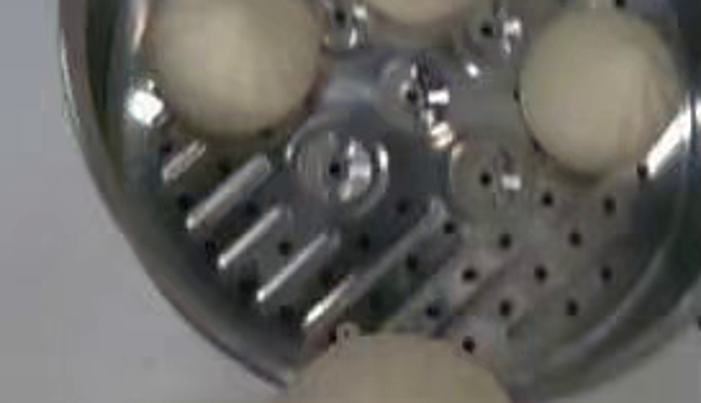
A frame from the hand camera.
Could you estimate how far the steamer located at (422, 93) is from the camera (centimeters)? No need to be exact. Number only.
41
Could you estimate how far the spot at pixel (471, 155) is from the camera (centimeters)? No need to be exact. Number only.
41
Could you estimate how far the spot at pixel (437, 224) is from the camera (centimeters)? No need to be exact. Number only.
40
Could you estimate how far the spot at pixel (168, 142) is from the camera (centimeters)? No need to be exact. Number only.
39
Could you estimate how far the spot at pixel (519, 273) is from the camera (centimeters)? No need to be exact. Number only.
40
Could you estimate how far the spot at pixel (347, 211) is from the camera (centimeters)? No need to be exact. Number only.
40
